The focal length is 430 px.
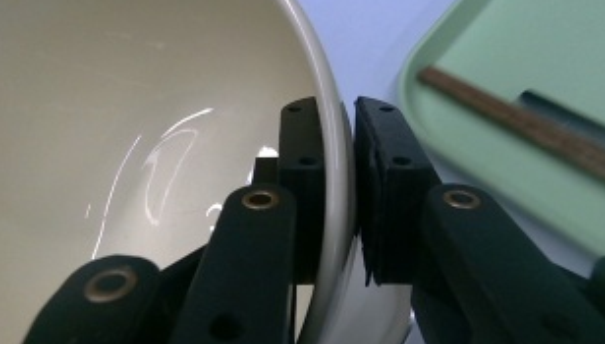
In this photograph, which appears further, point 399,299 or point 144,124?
point 144,124

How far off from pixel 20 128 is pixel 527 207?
0.20 metres

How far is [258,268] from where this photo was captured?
0.200 feet

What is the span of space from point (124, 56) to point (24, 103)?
0.04 m

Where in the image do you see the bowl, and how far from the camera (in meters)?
(93,162), 0.180 meters

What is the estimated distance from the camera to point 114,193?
18.2 cm

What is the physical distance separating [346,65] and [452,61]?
5.0cm

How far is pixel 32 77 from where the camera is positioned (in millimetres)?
165

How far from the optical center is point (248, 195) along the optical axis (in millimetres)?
77

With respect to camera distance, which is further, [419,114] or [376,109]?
[419,114]

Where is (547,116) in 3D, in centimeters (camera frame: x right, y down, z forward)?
(9.6, -2.2, 16.4)

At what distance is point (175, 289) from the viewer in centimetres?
6.7

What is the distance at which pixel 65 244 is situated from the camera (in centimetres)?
17.6

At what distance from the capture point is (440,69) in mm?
188

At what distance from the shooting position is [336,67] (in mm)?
211

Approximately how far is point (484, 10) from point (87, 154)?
187 millimetres

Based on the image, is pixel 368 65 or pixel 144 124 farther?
pixel 368 65

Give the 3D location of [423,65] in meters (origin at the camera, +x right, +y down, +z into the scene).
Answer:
(0.053, -0.047, 0.186)
